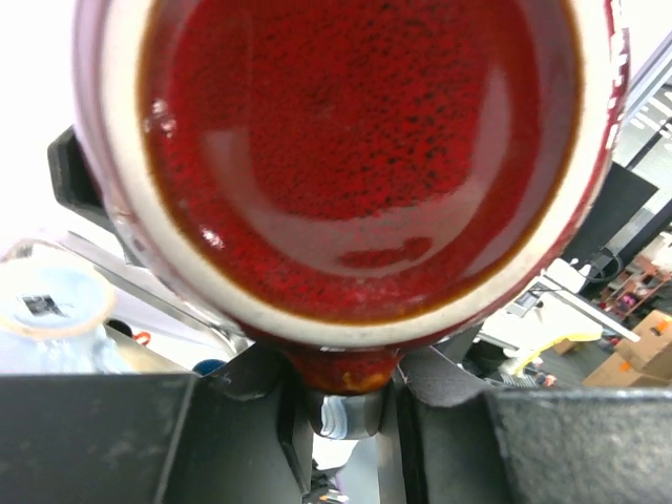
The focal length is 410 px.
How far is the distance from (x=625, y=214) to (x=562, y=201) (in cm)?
92.9

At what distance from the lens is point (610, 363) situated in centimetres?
350.3

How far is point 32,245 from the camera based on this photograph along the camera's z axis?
0.289m

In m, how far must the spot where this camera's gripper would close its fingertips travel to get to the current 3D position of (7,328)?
0.180

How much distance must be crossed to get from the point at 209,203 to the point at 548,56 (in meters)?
0.053

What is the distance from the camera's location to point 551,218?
63 millimetres

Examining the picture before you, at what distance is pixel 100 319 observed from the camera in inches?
9.30

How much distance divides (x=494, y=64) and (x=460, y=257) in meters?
0.029

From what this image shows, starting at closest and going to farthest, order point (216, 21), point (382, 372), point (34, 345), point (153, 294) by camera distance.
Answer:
1. point (216, 21)
2. point (382, 372)
3. point (34, 345)
4. point (153, 294)

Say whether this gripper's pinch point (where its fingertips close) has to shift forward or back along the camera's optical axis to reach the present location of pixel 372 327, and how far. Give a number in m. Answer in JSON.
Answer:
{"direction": "back", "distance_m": 0.085}

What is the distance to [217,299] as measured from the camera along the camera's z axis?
61 mm

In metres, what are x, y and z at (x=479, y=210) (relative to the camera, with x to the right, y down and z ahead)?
(0.022, -0.007, 0.065)

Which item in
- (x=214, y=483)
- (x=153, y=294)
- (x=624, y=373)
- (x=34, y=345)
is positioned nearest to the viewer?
(x=214, y=483)

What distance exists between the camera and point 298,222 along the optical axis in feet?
0.205

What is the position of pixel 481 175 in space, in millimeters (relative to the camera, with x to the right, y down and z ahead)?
(22, -12, 63)

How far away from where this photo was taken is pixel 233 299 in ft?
0.200

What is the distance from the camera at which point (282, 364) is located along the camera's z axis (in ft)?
0.282

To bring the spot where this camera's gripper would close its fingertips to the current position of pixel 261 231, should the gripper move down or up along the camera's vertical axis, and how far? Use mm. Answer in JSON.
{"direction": "up", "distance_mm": 22}

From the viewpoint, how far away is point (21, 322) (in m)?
0.213

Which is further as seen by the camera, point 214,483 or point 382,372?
point 382,372

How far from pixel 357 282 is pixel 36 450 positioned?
0.044m

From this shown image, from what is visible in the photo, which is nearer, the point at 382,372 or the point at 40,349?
the point at 382,372

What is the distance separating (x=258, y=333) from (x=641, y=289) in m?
5.192

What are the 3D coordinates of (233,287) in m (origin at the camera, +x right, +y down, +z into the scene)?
(-0.016, 0.005, 0.061)

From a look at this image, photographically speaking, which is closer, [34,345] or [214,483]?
[214,483]

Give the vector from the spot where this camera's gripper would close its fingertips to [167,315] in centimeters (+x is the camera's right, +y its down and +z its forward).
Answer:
(-12.7, 2.6, 14.7)
